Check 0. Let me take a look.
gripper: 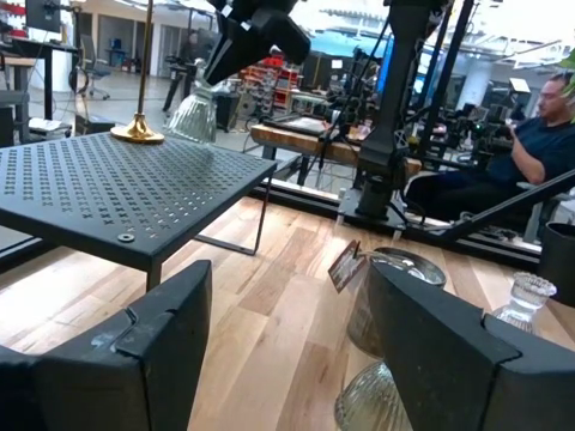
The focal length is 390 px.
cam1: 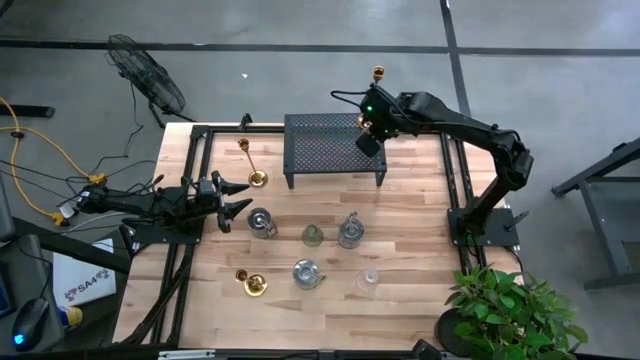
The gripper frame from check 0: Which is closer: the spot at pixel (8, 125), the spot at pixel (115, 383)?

The spot at pixel (115, 383) is nearer the lens.

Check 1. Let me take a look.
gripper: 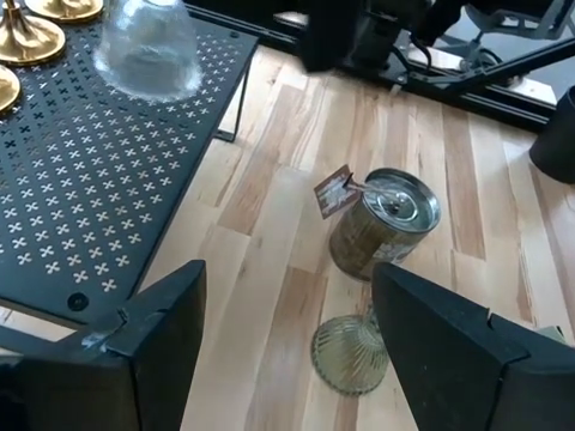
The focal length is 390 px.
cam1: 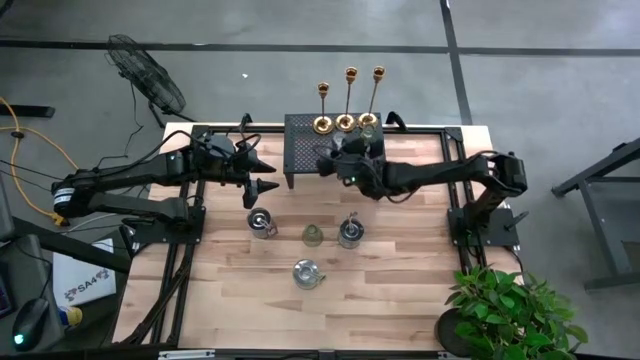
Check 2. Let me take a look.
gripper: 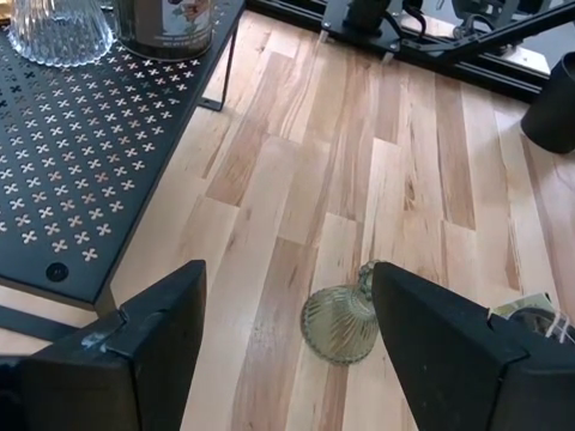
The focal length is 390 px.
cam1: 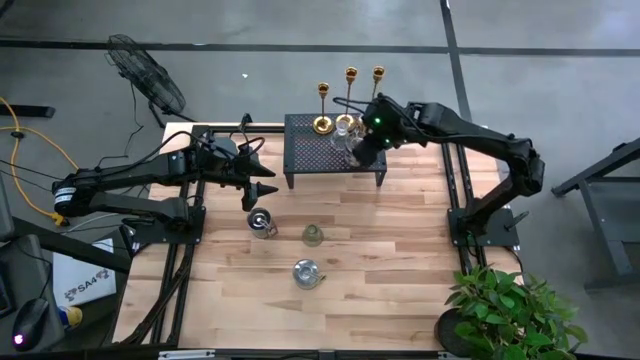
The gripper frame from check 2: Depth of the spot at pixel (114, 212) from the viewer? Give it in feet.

It's roughly 0.7 feet from the lens.

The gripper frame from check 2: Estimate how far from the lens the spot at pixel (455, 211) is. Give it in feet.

Maybe 1.6 feet.

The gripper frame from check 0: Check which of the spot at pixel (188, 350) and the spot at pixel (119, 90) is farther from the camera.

That's the spot at pixel (119, 90).

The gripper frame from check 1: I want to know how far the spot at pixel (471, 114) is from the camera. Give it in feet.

2.2 feet.

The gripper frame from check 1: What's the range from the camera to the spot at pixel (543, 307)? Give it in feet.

Maybe 1.5 feet.

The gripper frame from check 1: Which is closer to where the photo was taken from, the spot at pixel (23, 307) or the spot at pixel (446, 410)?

The spot at pixel (446, 410) is in front.

